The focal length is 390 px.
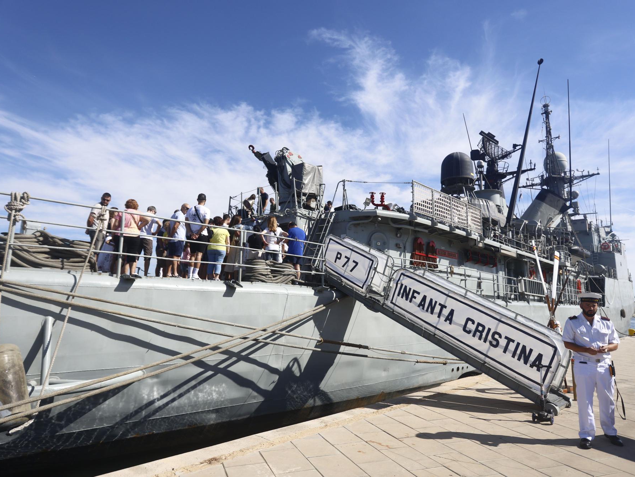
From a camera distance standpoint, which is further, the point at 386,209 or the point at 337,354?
the point at 386,209

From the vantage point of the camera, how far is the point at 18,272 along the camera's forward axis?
15.2ft

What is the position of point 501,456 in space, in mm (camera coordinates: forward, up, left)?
(3746, -2123, -1798)

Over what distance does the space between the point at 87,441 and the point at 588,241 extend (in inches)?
1111

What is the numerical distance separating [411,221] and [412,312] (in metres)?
3.58

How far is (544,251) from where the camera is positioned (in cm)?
1662

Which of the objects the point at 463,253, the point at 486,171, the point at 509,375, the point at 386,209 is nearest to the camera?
the point at 509,375

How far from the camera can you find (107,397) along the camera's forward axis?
16.0 feet

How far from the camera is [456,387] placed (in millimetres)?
7178

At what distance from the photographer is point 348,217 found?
31.5 feet

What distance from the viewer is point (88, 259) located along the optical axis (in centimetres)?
491

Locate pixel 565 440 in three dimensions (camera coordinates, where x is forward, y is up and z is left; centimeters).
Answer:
(421, -222, -273)

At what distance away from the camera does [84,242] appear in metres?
5.23

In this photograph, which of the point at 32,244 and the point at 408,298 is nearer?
the point at 32,244

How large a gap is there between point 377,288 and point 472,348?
183 cm

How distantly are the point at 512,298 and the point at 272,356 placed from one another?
939 cm

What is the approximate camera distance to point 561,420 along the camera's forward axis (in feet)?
16.3

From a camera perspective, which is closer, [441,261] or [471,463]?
[471,463]

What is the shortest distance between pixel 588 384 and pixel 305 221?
23.3ft

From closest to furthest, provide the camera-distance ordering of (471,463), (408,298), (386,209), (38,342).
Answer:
(471,463) < (38,342) < (408,298) < (386,209)

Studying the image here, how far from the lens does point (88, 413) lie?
4.78 metres

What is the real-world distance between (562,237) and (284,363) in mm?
18969

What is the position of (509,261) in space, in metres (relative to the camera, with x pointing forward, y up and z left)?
(14.45, -0.86, -7.24)
